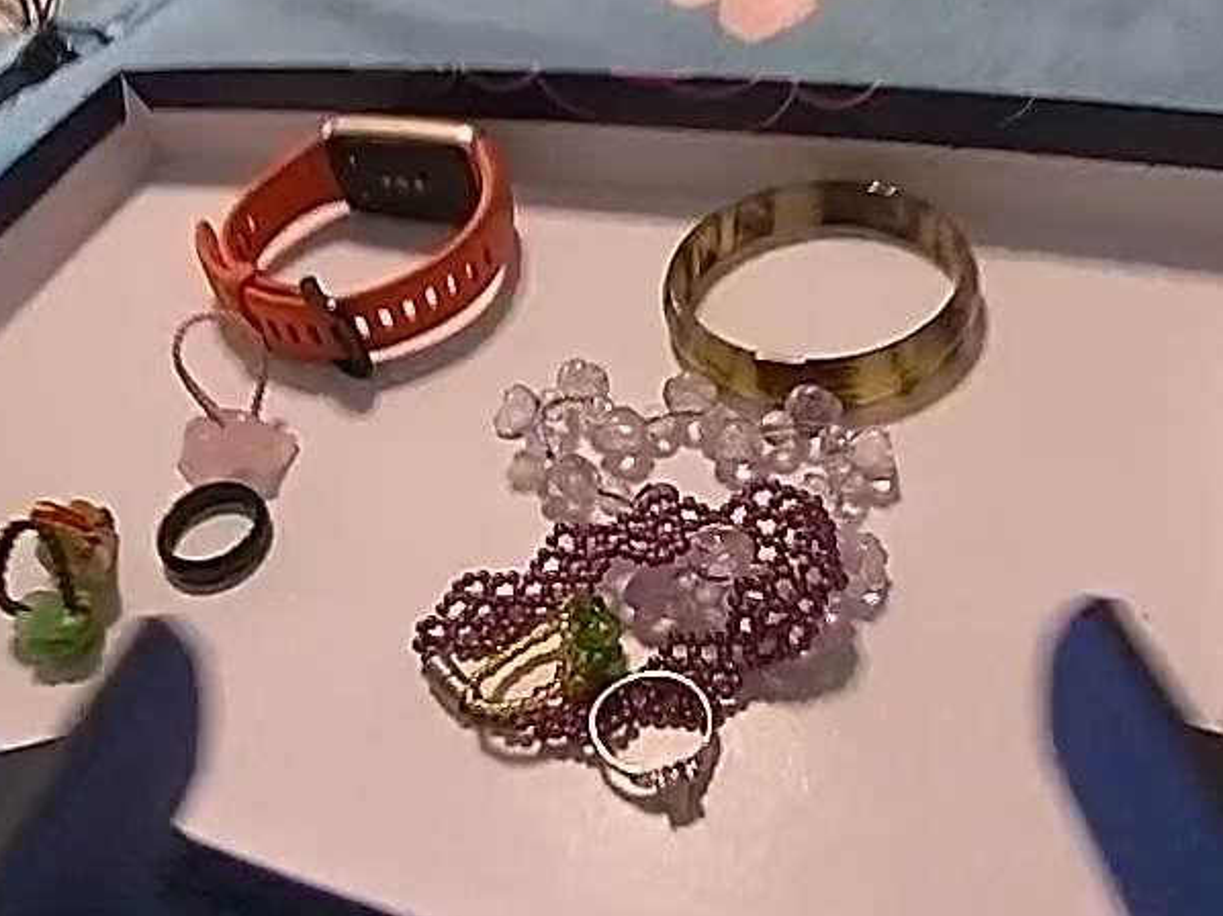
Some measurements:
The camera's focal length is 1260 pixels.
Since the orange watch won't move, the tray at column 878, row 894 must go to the left in the image to meet it.
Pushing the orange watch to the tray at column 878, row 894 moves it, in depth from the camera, closer
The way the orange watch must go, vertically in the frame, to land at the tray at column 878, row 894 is down.
